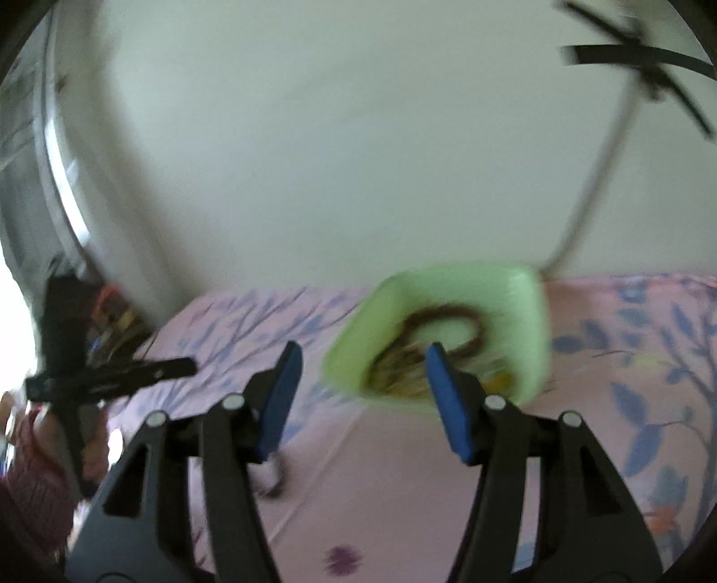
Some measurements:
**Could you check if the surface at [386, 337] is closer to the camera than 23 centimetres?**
nope

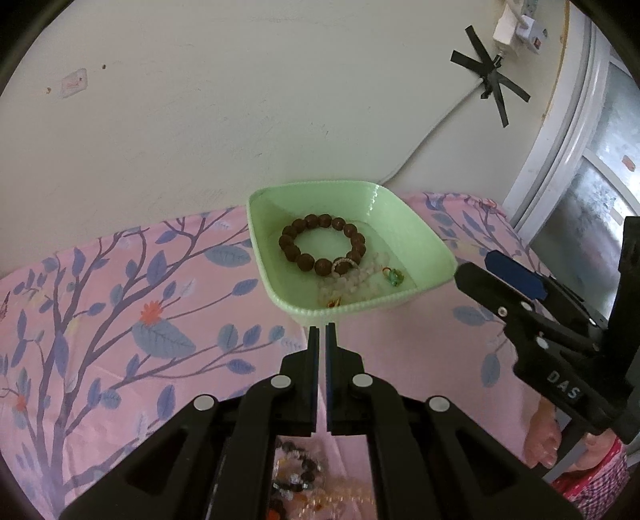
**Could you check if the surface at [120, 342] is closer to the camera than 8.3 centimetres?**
nope

